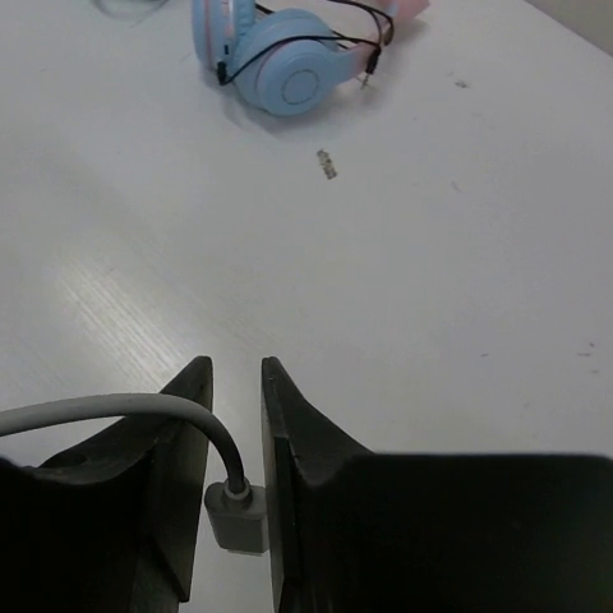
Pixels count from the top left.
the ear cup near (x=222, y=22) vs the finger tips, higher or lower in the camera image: higher
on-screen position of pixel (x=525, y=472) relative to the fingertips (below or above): below
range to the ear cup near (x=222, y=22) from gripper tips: 14.0 inches
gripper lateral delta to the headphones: right: 1.1 inches
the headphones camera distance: 15.3 inches
